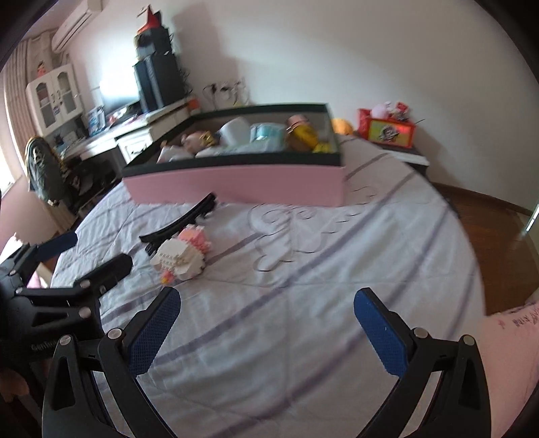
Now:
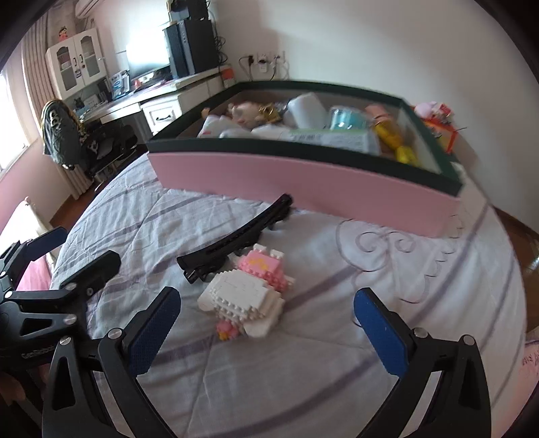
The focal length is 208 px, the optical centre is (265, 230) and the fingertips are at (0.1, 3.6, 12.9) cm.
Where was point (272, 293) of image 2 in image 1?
[191, 248]
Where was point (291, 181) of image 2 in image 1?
[214, 183]
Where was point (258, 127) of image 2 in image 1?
[201, 151]
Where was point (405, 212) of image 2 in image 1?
[301, 189]
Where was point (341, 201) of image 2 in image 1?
[254, 192]
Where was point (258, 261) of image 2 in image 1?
[187, 233]
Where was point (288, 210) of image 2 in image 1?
[215, 203]
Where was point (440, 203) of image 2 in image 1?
[330, 175]
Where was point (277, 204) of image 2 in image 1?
[205, 199]
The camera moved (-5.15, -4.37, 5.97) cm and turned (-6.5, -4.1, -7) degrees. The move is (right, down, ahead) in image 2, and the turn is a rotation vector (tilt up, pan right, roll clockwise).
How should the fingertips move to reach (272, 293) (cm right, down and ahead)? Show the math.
Same point in image 1: (191, 248)
Lens distortion: small
With the camera's turn undone = (191, 248) rotated by (6.5, 4.1, 7) degrees = (207, 216)
Shift in y = 216 - 293 = -77 px
Pixels from centre = 216 - 230 = -14 px
Depth = (focal length * move down - pixels from centre * move ahead) / shift = (208 * (-4.37) - (-14) * 5.97) / (-77) = (-908.96 - (-83.58)) / (-77) = -825.38 / (-77) = 10.7 cm
Right of the camera: about 0.3 cm
Down from the camera: about 3.4 cm
Offset = (right, down, depth) - fingertips = (0.3, 3.4, 10.7) - (0.1, 3.6, 12.9) = (0.2, -0.2, -2.2) cm
Is that point where the fingertips would close? yes
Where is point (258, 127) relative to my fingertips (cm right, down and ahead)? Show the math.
Same point in image 1: (201, 151)
Lens distortion: too large to triangulate
Estimated depth: about 23.2 cm
Right of the camera: about -0.9 cm
Down from the camera: about -12.6 cm
Offset = (right, down, depth) - fingertips = (-0.9, -12.6, 23.2) - (0.1, 3.6, 12.9) = (-1.0, -16.2, 10.3) cm
Is that point where the fingertips would close? no
